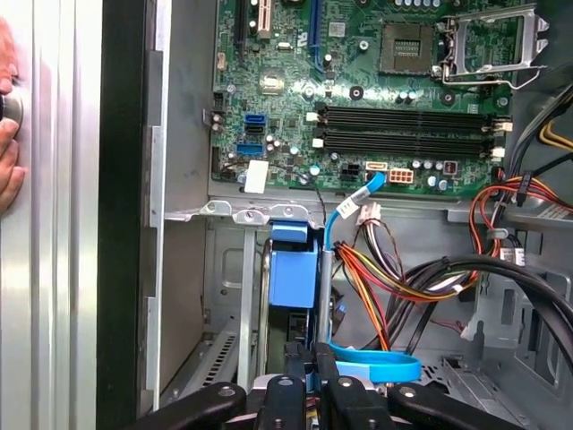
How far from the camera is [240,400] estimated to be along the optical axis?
10.0 cm

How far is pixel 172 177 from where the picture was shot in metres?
0.235

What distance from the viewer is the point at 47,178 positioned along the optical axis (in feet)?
1.089

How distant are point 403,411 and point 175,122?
0.678ft

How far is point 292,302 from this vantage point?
16.7 centimetres

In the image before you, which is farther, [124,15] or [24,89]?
[24,89]

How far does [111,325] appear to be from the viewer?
0.156 m

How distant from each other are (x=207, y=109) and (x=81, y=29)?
0.150 meters

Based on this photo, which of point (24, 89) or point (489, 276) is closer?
point (489, 276)

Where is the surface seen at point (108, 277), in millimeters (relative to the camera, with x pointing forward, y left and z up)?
(154, 78, -25)

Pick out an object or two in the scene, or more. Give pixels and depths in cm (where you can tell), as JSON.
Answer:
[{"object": "bright blue bracket", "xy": [295, 272], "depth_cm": 16.6}, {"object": "flat blue data cable", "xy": [376, 367]}]

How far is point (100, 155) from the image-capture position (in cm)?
15.0

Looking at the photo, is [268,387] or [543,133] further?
[543,133]

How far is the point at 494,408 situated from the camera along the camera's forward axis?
254 mm

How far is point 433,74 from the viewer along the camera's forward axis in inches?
11.33

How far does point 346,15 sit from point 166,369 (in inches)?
11.78

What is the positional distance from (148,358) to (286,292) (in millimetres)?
71

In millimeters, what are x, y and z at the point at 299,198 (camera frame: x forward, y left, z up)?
(311, -11, 19)
